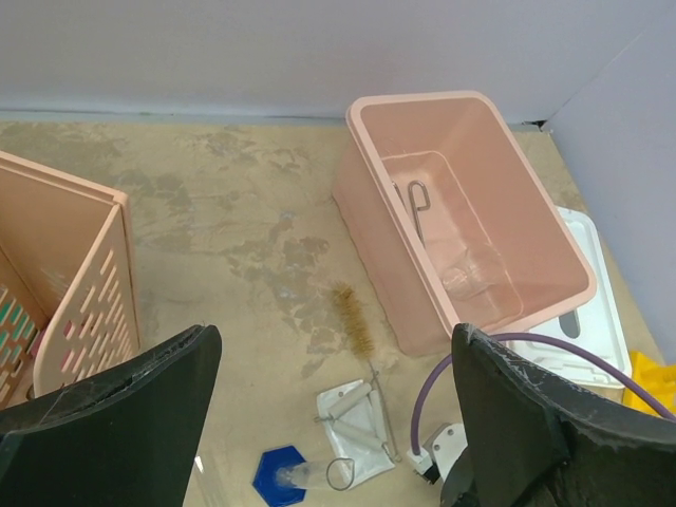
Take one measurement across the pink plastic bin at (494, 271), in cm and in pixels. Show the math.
Actual size ≈ 23.0 cm
Edge pixels: (358, 251), (534, 174)
Size in the image = √((534 - 358)² + (251 - 174)²) = 192 px
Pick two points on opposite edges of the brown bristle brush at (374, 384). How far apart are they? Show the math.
Actual size ≈ 20.9 cm
Edge pixels: (340, 282), (399, 460)
Size in the image = √((399 - 340)² + (460 - 282)²) = 188 px
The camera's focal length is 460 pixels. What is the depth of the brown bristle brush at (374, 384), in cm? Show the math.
Depth = focal length × actual size / size in the image = 460 × 20.9 / 188 = 51.1 cm
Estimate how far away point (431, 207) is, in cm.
65.3
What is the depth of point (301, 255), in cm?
54.6
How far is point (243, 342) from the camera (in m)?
0.478
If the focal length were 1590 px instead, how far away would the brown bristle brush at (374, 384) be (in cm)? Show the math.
Depth = focal length × actual size / size in the image = 1590 × 20.9 / 188 = 176.8 cm
